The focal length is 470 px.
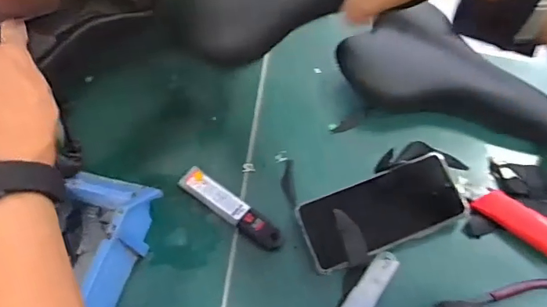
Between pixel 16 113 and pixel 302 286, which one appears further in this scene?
pixel 302 286

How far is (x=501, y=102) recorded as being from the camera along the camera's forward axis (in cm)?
51.9

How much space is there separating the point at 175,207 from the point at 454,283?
0.305 m

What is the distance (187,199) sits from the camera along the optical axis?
52.4 cm

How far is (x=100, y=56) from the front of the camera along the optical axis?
0.620 metres

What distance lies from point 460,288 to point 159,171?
0.347m

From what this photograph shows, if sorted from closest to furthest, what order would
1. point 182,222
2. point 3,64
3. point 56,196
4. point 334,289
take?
point 56,196, point 3,64, point 334,289, point 182,222

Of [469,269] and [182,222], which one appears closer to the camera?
[469,269]

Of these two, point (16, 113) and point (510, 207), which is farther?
point (510, 207)

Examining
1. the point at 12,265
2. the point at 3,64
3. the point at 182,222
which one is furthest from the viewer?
the point at 182,222

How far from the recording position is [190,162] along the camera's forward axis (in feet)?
1.814

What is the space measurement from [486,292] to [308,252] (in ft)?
0.607

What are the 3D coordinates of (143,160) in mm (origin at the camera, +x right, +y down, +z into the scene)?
(-143, 10, 558)

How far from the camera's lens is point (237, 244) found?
492 mm

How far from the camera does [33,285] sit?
0.293m

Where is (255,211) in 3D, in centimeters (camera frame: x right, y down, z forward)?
(-1.8, 6.2, 49.4)

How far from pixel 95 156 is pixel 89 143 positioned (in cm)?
1.8

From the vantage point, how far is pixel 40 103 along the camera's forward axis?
1.276ft

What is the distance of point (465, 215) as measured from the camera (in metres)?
0.466

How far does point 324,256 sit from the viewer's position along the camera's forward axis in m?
0.466

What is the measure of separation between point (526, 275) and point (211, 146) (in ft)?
1.208

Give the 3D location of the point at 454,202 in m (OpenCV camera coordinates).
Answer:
(0.189, 0.051, 0.474)

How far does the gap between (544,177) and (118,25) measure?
529mm
